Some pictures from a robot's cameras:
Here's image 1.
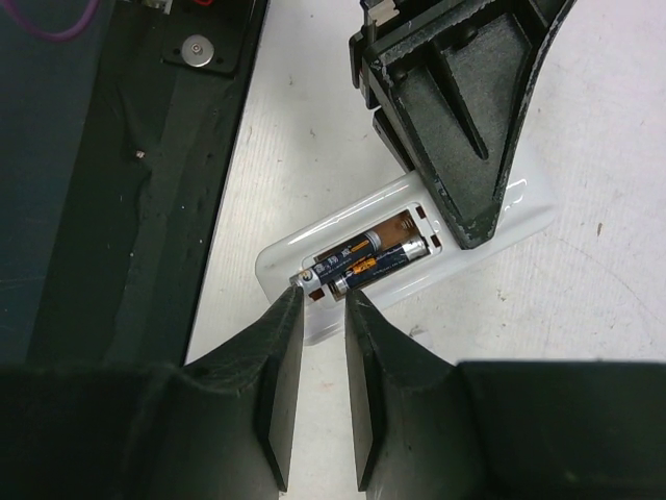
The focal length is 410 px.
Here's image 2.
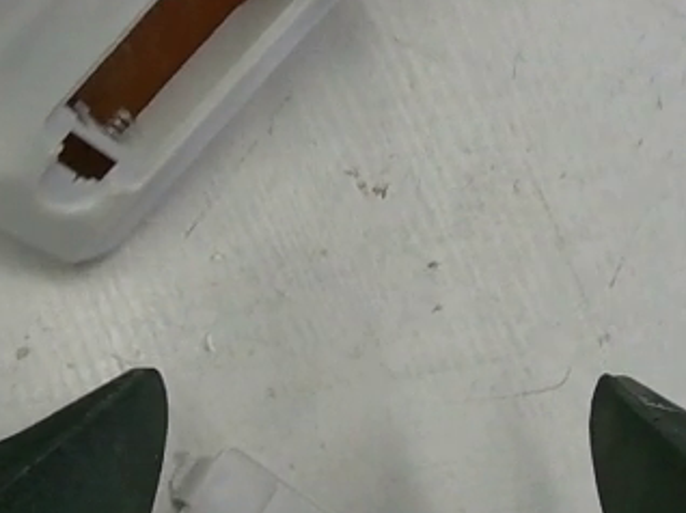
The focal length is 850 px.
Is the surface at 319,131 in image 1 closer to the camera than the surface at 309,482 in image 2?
nope

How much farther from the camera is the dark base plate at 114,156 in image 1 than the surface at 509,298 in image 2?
0.139 m

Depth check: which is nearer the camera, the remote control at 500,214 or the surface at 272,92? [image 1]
the remote control at 500,214

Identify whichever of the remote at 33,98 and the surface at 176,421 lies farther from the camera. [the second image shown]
the surface at 176,421

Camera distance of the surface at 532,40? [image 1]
0.154 m

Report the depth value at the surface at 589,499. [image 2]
0.223 m

